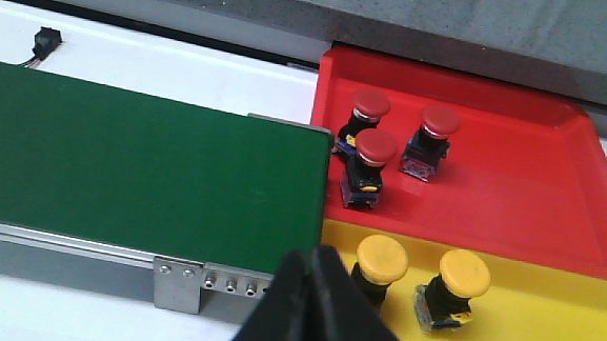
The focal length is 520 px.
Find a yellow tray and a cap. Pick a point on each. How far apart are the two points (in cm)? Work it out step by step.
Yellow tray: at (555, 339), depth ~ 43.8 cm
Cap: at (380, 254), depth ~ 37.4 cm
Offset in the image plane ~ 17.6 cm
Depth offset = 43.8 - 37.4 = 6.4 cm
Straight-line distance = sqrt(offset in the image plane**2 + depth offset**2) = sqrt(17.6**2 + 6.4**2) = 18.7 cm
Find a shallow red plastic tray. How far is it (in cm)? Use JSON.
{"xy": [525, 191], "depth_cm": 55.4}
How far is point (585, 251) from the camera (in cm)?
51.0
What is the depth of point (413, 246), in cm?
45.3
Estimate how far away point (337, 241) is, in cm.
45.6
